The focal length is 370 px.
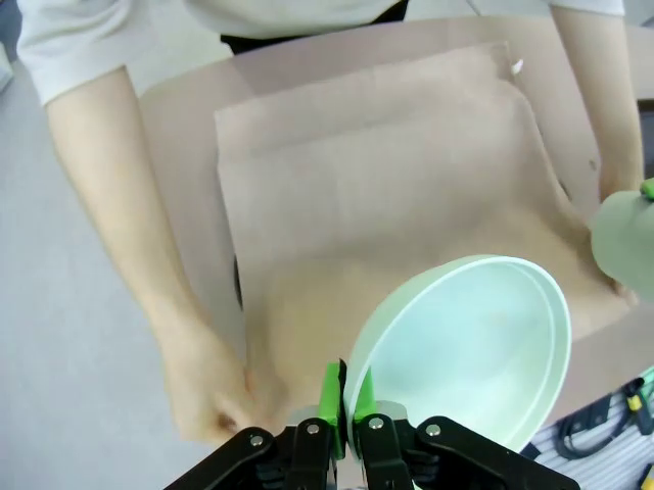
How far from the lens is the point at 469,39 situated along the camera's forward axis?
45.0 cm

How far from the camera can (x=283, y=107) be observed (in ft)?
1.406

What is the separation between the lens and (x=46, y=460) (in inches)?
45.95

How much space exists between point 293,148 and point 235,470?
38.9 cm

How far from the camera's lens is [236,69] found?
16.56 inches

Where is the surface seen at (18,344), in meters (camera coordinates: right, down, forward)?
(-1.258, 0.382, 1.145)

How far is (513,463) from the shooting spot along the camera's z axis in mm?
78

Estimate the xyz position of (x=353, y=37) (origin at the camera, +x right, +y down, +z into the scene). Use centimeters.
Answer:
(4.3, -28.6, 43.4)

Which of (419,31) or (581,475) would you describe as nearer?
(419,31)

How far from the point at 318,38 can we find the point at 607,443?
1.046 m

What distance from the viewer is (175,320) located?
0.275 meters

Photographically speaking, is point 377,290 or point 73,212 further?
point 73,212

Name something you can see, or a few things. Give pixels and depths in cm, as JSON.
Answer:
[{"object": "pale green bowl", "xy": [479, 347], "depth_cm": 15.7}]

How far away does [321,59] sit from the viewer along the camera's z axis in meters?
0.430

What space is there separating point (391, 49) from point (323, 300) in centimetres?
34.0

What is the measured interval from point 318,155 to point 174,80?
213mm

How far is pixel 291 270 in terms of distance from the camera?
0.436 metres

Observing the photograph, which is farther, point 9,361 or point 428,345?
point 9,361
